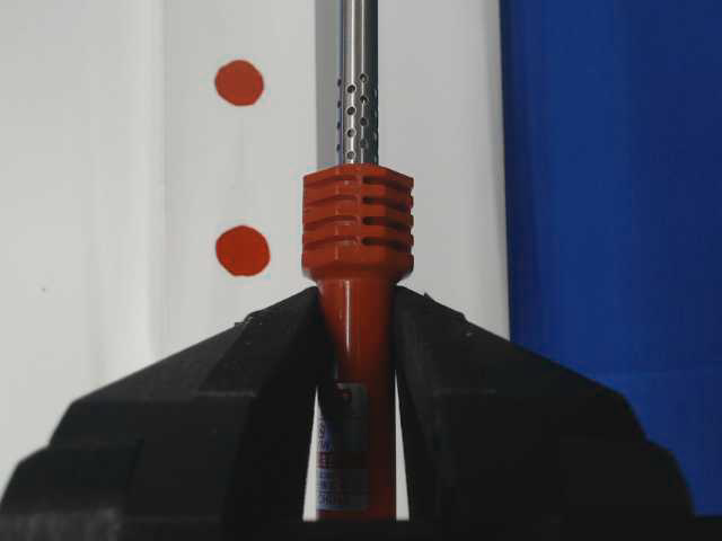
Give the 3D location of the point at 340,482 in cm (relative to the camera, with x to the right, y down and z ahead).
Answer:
(-0.3, 4.0, 14.4)

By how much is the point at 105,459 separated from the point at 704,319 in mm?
318

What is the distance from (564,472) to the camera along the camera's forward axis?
0.236ft

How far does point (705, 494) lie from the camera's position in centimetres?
32.8

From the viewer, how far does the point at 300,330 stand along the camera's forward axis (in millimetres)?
121

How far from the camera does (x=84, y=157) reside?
0.270 metres

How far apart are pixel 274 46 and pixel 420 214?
0.087m

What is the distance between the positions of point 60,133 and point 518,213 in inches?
7.27

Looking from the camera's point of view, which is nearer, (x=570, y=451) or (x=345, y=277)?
(x=570, y=451)

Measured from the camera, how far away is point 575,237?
0.318 metres

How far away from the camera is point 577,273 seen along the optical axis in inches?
12.51

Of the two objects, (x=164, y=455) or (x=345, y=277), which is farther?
(x=345, y=277)

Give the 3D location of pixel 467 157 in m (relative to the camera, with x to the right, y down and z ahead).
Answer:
(0.046, -0.052, 0.306)

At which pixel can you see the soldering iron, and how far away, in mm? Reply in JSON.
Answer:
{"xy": [357, 224], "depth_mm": 148}

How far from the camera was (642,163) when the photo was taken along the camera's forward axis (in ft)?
1.076

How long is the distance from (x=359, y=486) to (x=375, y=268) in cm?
4.3

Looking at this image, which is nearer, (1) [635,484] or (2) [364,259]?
(1) [635,484]

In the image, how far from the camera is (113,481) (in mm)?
69
